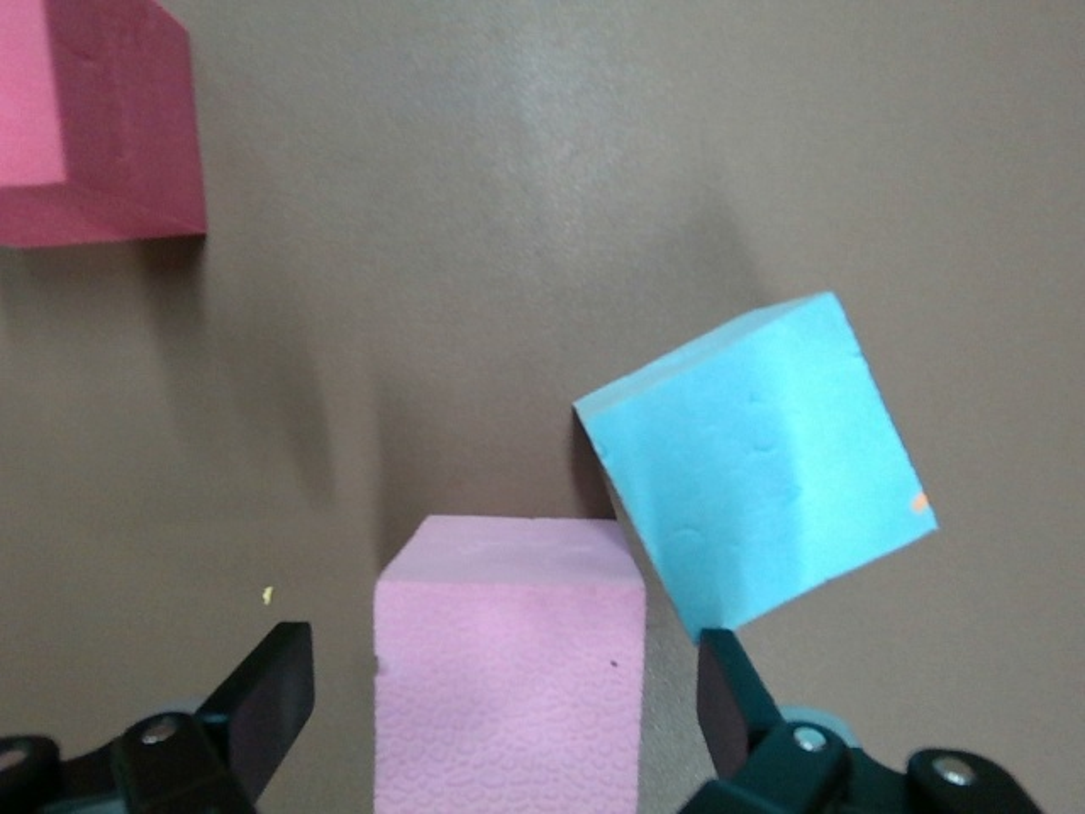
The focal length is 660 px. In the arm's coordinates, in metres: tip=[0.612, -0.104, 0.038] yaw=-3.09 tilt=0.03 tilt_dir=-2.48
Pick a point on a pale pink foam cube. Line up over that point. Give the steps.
Pale pink foam cube: at (509, 660)
Going straight down, the gripper lands at: (506, 662)
Error right in the picture ≈ 0.002 m
Error up in the picture ≈ 0.010 m
Picture right, in the arm's axes = (cos(yaw), sin(yaw)) = (cos(-3.09), sin(-3.09)) = (-0.999, -0.052)
Picture up, in the arm's axes = (-sin(yaw), cos(yaw)) = (0.052, -0.999)
Move = error right * picture right + error up * picture up = 0.002 * (-0.999, -0.052) + 0.010 * (0.052, -0.999) = (-0.001, -0.010) m
Target = tip + move = (0.612, -0.104) + (-0.001, -0.010) = (0.611, -0.114) m
Length of the move = sqrt((-0.001)^2 + (-0.010)^2) = 0.010 m
Already lined up (within 0.02 m)? 0.010 < 0.02, so yes
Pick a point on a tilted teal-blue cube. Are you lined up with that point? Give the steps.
Tilted teal-blue cube: at (755, 484)
Going straight down, the gripper lands at: (506, 662)
Error right in the picture ≈ 0.057 m
Error up in the picture ≈ 0.047 m
Picture right, in the arm's axes = (cos(yaw), sin(yaw)) = (cos(-3.09), sin(-3.09)) = (-0.999, -0.052)
Picture up, in the arm's axes = (-sin(yaw), cos(yaw)) = (0.052, -0.999)
Move = error right * picture right + error up * picture up = 0.057 * (-0.999, -0.052) + 0.047 * (0.052, -0.999) = (-0.054, -0.050) m
Target = tip + move = (0.612, -0.104) + (-0.054, -0.050) = (0.558, -0.154) m
Length of the move = sqrt((-0.054)^2 + (-0.050)^2) = 0.074 m
Lined up (within 0.02 m)? 0.074 >= 0.02, so no
